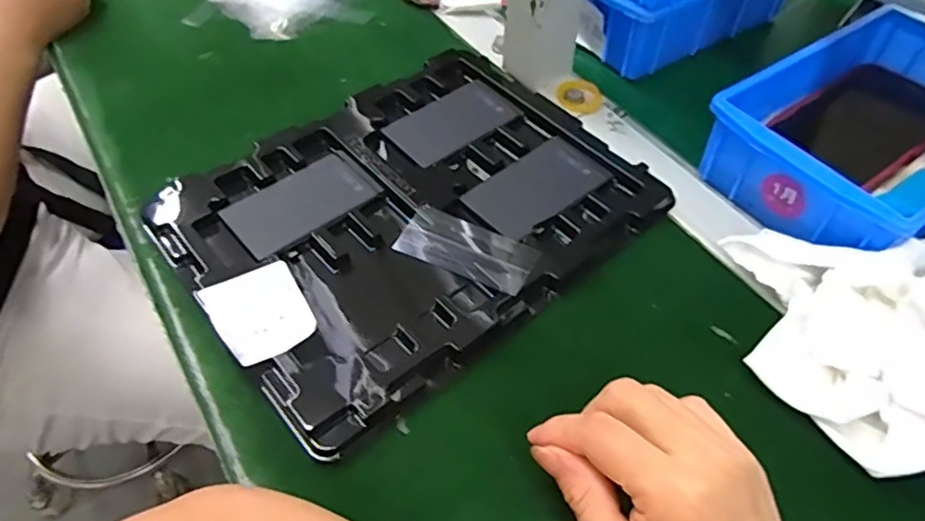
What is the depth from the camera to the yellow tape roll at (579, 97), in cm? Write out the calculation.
Opposite edges: (555, 97), (603, 97)
Real size across the line of sight ≈ 3.7 cm
Size in the image = 603 - 555 = 48 px
Focal length ≈ 620 px
Depth = focal length × real size / size in the image = 620 × 3.7 / 48 = 47.8 cm
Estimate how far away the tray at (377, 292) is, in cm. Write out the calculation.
Opposite edges: (236, 363), (570, 113)
Real size across the line of sight ≈ 26.8 cm
Size in the image = √((570 - 236)² + (363 - 113)²) = 417 px
Depth = focal length × real size / size in the image = 620 × 26.8 / 417 = 39.8 cm
